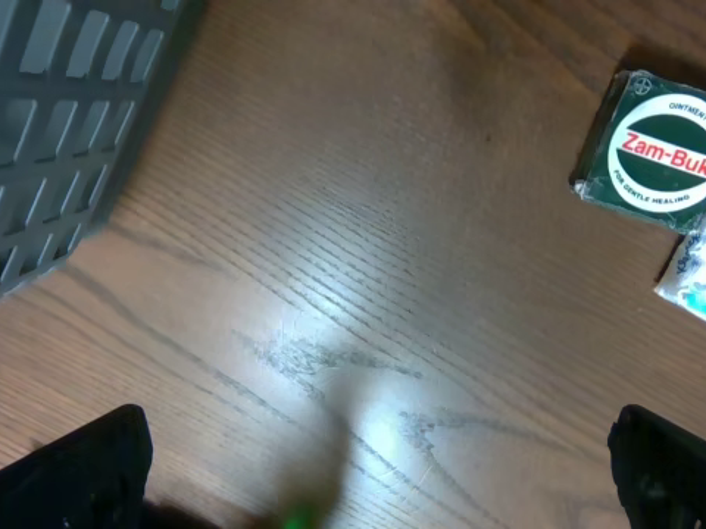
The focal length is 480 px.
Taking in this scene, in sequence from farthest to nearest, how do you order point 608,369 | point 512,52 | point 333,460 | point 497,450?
point 333,460 > point 497,450 > point 608,369 > point 512,52

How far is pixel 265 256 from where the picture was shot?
29.9cm

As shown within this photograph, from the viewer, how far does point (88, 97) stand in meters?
0.203

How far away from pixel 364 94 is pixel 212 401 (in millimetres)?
227

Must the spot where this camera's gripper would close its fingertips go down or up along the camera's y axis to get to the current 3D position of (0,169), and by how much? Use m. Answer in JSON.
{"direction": "up", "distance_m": 0.068}

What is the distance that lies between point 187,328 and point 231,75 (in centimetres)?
16.3

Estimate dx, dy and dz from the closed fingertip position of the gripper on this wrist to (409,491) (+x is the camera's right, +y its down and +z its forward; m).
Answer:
(0.035, 0.122, 0.229)

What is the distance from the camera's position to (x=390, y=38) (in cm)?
25.4

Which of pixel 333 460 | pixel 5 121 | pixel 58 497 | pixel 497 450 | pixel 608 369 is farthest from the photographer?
pixel 333 460

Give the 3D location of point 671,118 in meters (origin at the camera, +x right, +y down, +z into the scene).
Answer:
(0.151, -0.069, 0.218)

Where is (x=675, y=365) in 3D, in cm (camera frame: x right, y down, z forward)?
(19.0, 5.9, 27.0)

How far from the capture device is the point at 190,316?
32.0 cm

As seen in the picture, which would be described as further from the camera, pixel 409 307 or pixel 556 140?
pixel 409 307

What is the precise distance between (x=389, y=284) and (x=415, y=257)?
0.91 inches

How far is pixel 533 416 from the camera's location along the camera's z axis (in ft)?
0.965

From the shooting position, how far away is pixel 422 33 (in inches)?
9.86

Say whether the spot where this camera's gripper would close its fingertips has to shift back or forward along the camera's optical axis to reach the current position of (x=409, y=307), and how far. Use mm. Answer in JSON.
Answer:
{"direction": "forward", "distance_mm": 196}

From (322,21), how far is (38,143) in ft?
0.497

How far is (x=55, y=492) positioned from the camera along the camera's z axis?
74 mm

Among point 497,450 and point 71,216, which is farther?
point 497,450

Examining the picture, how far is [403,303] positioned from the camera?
291 mm

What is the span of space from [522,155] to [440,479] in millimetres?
217

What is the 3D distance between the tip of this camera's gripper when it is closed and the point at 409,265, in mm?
194

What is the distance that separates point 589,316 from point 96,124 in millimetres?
276

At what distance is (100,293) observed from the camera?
328 mm

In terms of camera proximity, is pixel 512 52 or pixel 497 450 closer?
pixel 512 52

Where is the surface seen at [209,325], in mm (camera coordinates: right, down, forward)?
(-94, 40, 319)
